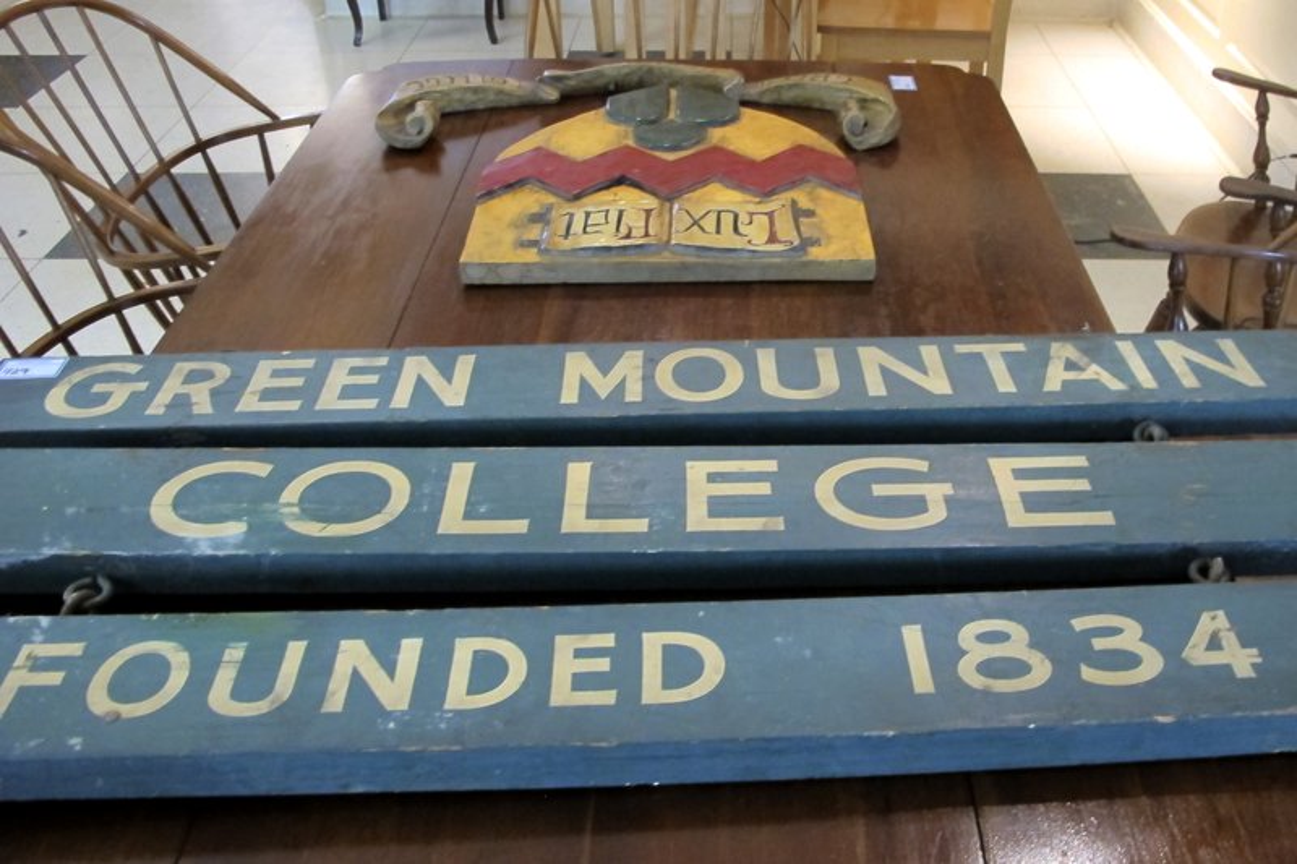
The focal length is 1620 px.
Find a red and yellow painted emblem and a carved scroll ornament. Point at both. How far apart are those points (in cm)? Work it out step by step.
Red and yellow painted emblem: pixel (668, 206), depth ≈ 190.4 cm
Carved scroll ornament: pixel (492, 91), depth ≈ 222.4 cm
Gap in the image plane ≈ 31.3 cm
Depth gap = 222.4 − 190.4 = 32.0 cm
Distance = √(gap in the image plane² + depth gap²) = √(31.3² + 32.0²) = 44.8 cm
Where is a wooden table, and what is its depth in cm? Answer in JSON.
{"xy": [415, 224], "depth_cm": 197.3}
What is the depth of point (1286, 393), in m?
1.570
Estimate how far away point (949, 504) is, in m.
1.460
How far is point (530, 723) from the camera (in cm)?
132.1
